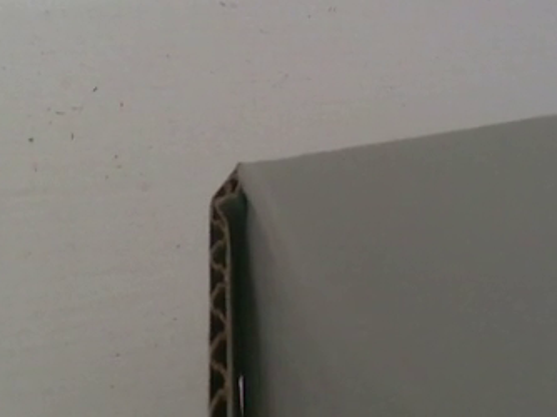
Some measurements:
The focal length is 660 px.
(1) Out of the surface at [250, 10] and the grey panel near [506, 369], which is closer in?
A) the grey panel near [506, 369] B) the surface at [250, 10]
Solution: A
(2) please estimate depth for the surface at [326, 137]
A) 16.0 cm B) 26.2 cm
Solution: A
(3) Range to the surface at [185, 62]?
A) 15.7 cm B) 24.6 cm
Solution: A
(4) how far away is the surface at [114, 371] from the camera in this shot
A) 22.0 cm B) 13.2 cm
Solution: B
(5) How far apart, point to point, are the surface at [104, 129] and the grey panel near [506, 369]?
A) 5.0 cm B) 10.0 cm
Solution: B
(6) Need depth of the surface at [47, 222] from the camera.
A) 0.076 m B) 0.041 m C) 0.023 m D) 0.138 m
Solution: D
